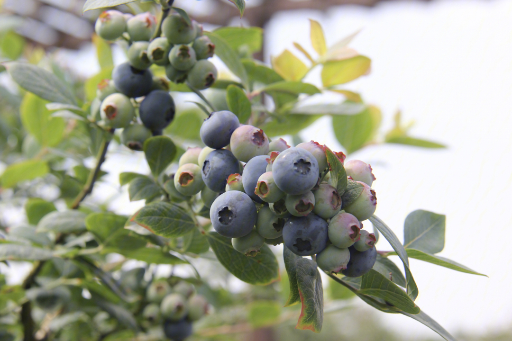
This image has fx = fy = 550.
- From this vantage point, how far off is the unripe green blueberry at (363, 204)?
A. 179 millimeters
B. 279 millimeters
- A.
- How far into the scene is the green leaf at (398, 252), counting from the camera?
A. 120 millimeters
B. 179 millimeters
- B.
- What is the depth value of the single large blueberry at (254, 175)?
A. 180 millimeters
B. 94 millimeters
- A.
